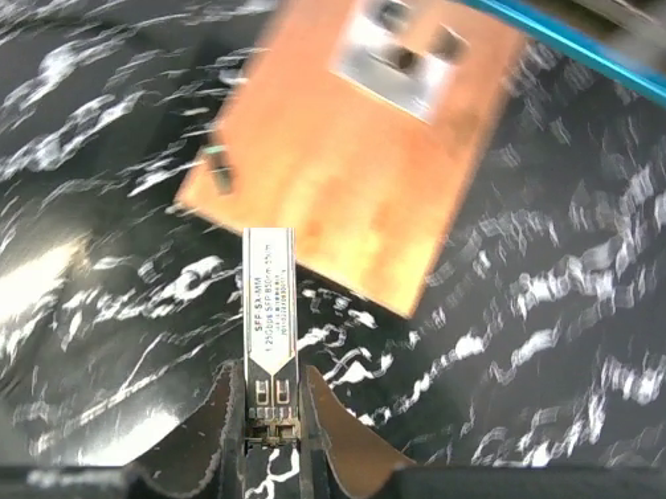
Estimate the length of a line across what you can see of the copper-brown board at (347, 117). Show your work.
True size ~ 22.6 cm
Edge pixels: (247, 68), (470, 178)
Size in pixels = sqrt((470 - 247)**2 + (178 - 68)**2) = 249 px
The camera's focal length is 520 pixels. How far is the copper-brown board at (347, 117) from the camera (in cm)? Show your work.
Depth = focal length * true size / size in pixels = 520 * 22.6 / 249 = 47.2 cm
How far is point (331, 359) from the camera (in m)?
0.449
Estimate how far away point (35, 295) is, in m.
0.416
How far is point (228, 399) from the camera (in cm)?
11.4
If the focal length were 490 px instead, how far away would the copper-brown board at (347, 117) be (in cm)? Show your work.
Depth = focal length * true size / size in pixels = 490 * 22.6 / 249 = 44.5 cm
